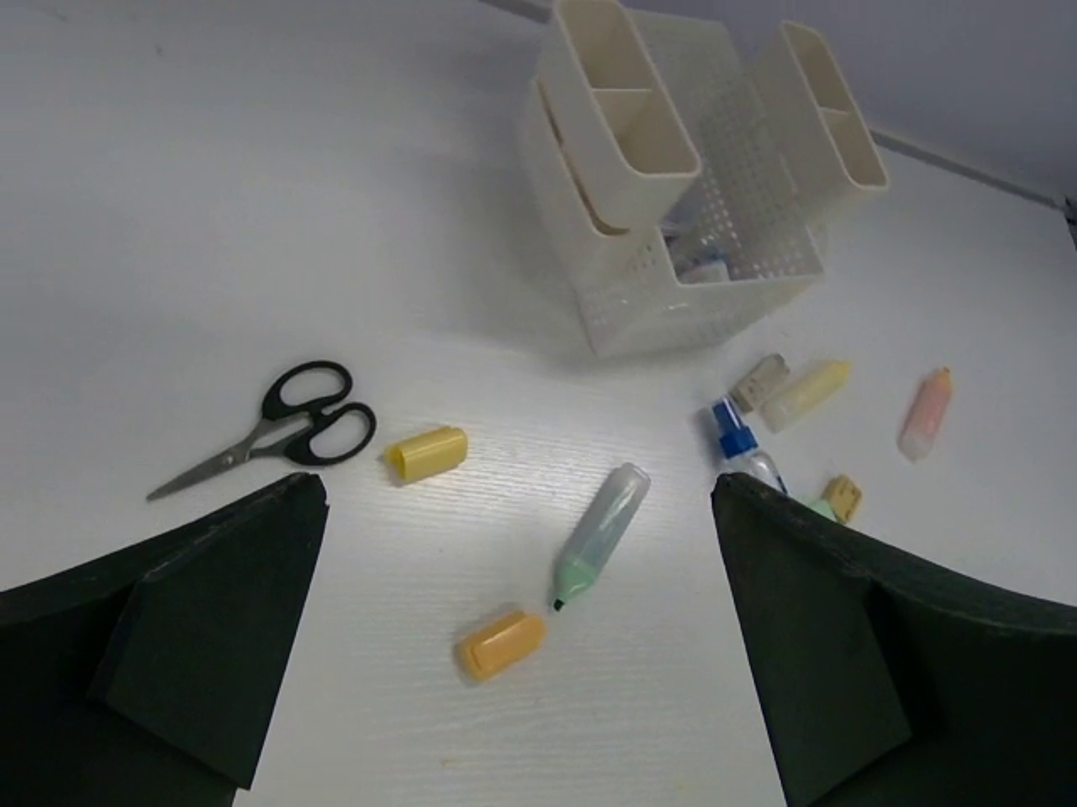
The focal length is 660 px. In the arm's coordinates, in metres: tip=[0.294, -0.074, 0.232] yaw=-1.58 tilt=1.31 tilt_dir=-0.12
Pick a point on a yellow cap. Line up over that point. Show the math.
Yellow cap: at (435, 453)
Spot straight below the gripper: (369, 600)
Error right in the picture ~ 0.025 m
Error up in the picture ~ 0.077 m
Picture right, in the arm's axes = (cos(yaw), sin(yaw)) = (cos(-1.58), sin(-1.58)) = (-0.009, -1.000)
Picture up, in the arm's axes = (-sin(yaw), cos(yaw)) = (1.000, -0.009)
Move = error right * picture right + error up * picture up = 0.025 * (-0.009, -1.000) + 0.077 * (1.000, -0.009) = (0.077, -0.026) m
Goal = tip + move = (0.294, -0.074) + (0.077, -0.026) = (0.371, -0.100) m
Length of the move = sqrt(0.077**2 + (-0.026)**2) = 0.081 m
Already lined up (within 0.02 m)? 0.081 >= 0.02, so no
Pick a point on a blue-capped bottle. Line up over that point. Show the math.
Blue-capped bottle: at (742, 453)
Spot straight below the gripper: (369, 600)
Error right in the picture ~ 0.231 m
Error up in the picture ~ 0.102 m
Picture right, in the arm's axes = (cos(yaw), sin(yaw)) = (cos(-1.58), sin(-1.58)) = (-0.009, -1.000)
Picture up, in the arm's axes = (-sin(yaw), cos(yaw)) = (1.000, -0.009)
Move = error right * picture right + error up * picture up = 0.231 * (-0.009, -1.000) + 0.102 * (1.000, -0.009) = (0.100, -0.232) m
Goal = tip + move = (0.294, -0.074) + (0.100, -0.232) = (0.394, -0.306) m
Length of the move = sqrt(0.100**2 + (-0.232)**2) = 0.253 m
Already lined up (within 0.02 m)? 0.253 >= 0.02, so no
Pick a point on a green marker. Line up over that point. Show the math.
Green marker: at (596, 537)
Spot straight below the gripper: (369, 600)
Error right in the picture ~ 0.126 m
Error up in the picture ~ 0.040 m
Picture right, in the arm's axes = (cos(yaw), sin(yaw)) = (cos(-1.58), sin(-1.58)) = (-0.009, -1.000)
Picture up, in the arm's axes = (-sin(yaw), cos(yaw)) = (1.000, -0.009)
Move = error right * picture right + error up * picture up = 0.126 * (-0.009, -1.000) + 0.040 * (1.000, -0.009) = (0.039, -0.126) m
Goal = tip + move = (0.294, -0.074) + (0.039, -0.126) = (0.333, -0.200) m
Length of the move = sqrt(0.039**2 + (-0.126)**2) = 0.132 m
Already lined up (within 0.02 m)? 0.132 >= 0.02, so no
